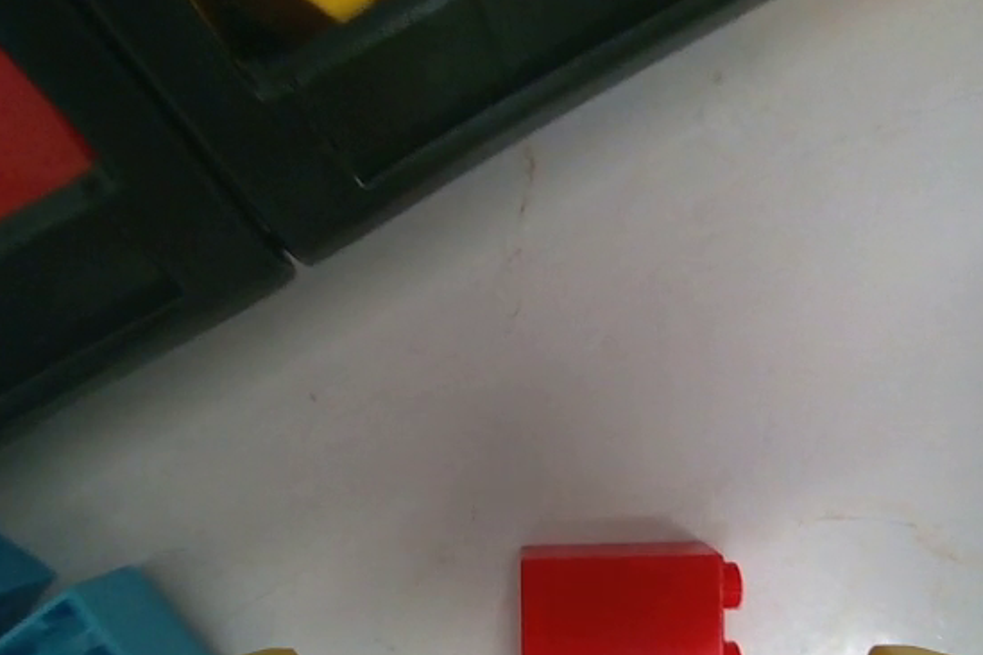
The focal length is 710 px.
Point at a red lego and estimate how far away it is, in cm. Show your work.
Pixel: (625, 646)
Opposite edges: (522, 636), (723, 631)
Size in pixels = √((723 − 522)² + (636 − 631)²) = 201 px
Physical size ≈ 3.8 cm
Depth = focal length × physical size / size in pixels = 710 × 3.8 / 201 = 13.4 cm
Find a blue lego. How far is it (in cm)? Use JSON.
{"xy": [108, 637], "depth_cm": 11.7}
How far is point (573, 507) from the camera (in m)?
0.14
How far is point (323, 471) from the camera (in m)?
0.14
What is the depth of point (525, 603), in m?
0.13
